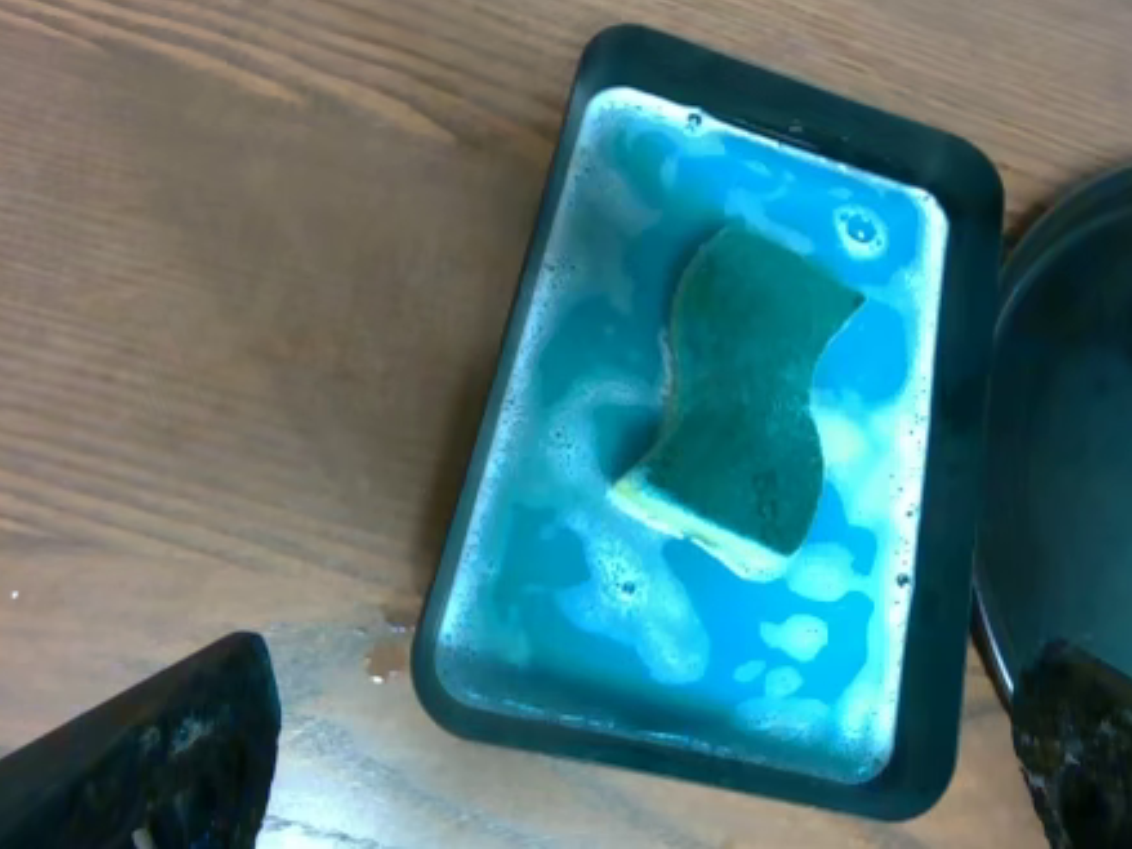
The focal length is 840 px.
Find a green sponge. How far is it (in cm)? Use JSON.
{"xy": [725, 483], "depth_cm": 29.6}
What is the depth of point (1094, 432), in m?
0.374
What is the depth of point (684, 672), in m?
0.298
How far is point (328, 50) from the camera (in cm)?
33.7
